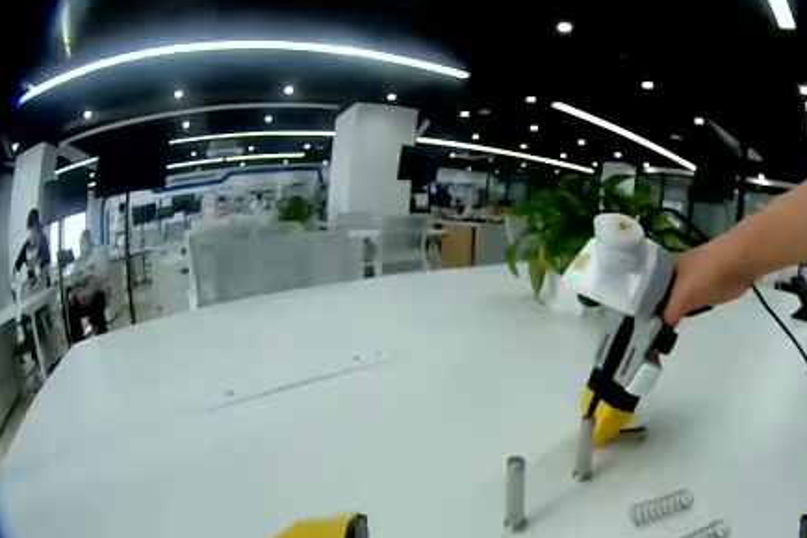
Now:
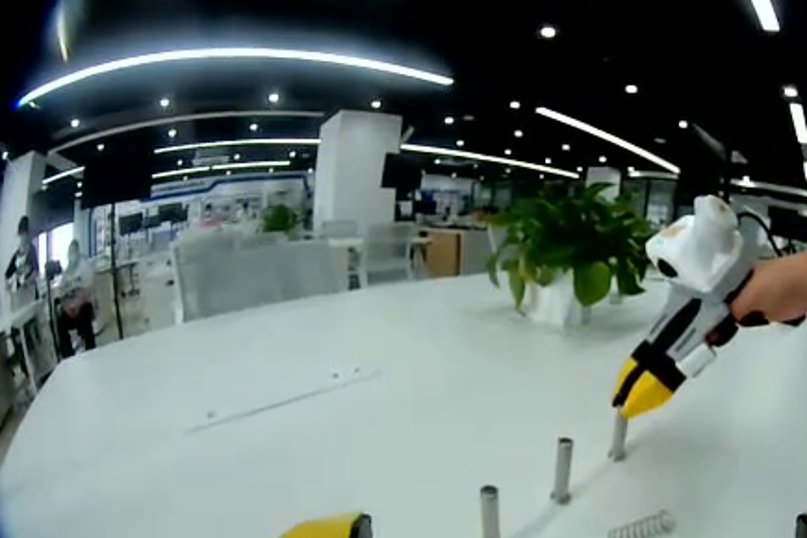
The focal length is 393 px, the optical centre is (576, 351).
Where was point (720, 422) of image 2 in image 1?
[736, 409]
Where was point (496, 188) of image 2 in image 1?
[510, 182]
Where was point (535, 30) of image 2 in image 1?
[550, 26]
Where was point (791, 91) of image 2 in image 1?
[806, 89]
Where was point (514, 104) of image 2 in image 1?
[530, 99]
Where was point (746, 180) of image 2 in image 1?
[761, 178]
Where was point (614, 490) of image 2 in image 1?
[635, 469]
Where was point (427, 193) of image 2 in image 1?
[442, 186]
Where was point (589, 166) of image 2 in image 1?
[604, 161]
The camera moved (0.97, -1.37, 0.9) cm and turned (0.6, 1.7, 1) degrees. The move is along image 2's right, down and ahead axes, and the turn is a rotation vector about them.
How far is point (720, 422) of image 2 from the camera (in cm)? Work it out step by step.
Same point in image 1: (736, 409)
Lens distortion: too large to triangulate
Estimated depth ≈ 47.3 cm
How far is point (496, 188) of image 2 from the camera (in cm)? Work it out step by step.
Same point in image 1: (510, 182)
Lens distortion: too large to triangulate
Estimated depth ≈ 586.6 cm
